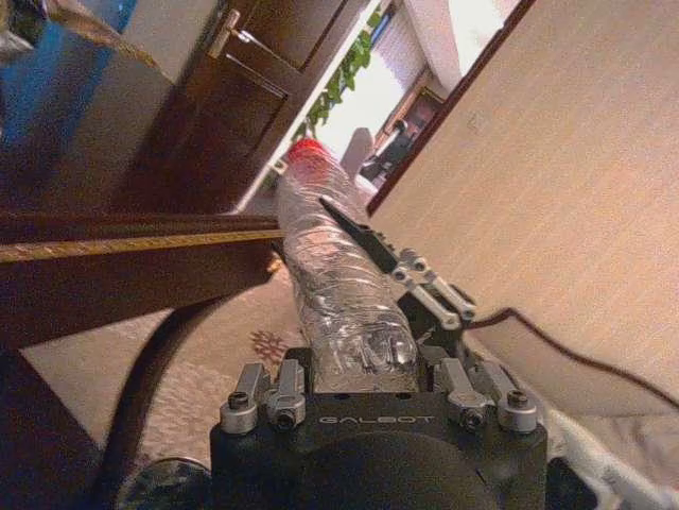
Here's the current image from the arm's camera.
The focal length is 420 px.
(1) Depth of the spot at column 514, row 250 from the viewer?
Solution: 2.24m, roughly.
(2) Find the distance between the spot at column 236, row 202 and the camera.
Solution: I'd say 0.51m.
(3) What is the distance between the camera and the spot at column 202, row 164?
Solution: 0.55m.
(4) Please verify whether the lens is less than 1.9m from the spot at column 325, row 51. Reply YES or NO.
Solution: NO
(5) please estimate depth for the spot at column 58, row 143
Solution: Around 0.35m.
